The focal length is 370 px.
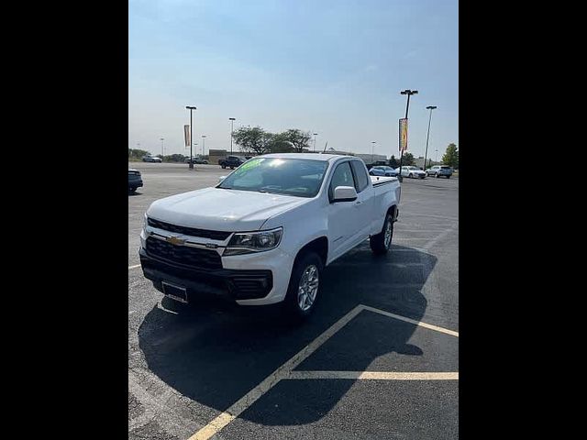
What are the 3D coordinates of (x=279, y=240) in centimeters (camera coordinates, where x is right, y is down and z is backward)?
(-13, 19, -343)

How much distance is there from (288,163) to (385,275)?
2.29m

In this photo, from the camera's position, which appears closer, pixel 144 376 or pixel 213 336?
pixel 144 376

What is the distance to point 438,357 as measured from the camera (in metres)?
3.38

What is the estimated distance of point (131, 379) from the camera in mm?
2898

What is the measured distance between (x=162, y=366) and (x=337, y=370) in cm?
145

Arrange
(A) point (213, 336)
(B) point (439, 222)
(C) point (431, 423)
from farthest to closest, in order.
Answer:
(B) point (439, 222), (A) point (213, 336), (C) point (431, 423)

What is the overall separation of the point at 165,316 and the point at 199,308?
0.38 m

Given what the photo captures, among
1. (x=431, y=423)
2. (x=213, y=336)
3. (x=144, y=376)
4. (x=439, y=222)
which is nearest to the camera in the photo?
(x=431, y=423)

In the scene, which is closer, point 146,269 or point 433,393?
point 433,393

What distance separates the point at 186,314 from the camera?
4.04 metres

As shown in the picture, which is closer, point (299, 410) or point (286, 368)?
point (299, 410)

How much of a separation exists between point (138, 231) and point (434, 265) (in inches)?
232

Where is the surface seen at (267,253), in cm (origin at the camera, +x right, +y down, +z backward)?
(-24, 30, -334)

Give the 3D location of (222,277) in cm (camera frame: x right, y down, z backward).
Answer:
(-63, 51, -326)

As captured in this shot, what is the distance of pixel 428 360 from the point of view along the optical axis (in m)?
3.31

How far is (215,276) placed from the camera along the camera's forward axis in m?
3.29

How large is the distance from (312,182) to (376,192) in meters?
1.96

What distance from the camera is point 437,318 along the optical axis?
13.8 feet

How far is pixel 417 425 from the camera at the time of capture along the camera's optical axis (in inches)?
97.0

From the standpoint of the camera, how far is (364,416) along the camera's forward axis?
254cm

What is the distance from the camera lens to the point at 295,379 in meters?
2.94

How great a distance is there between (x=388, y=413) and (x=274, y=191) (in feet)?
8.97
